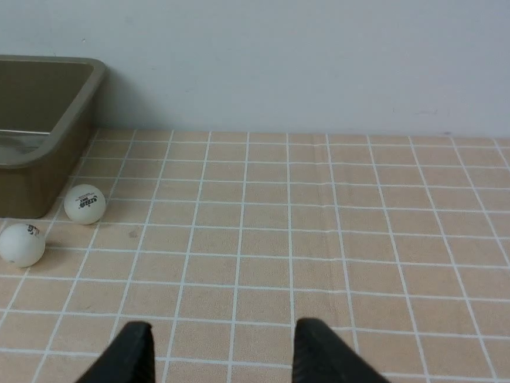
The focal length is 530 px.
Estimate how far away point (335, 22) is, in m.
0.569
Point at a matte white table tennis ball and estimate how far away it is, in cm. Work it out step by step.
Pixel: (83, 201)
Opposite edges: (64, 204), (105, 204)
Span in pixels = 105 − 64 = 41 px
Actual span ≈ 3.9 cm
Distance from the camera = focal length × actual span ÷ span in pixels = 530 × 3.9 ÷ 41 = 50.4 cm
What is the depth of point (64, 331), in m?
0.433
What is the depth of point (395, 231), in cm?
51.1
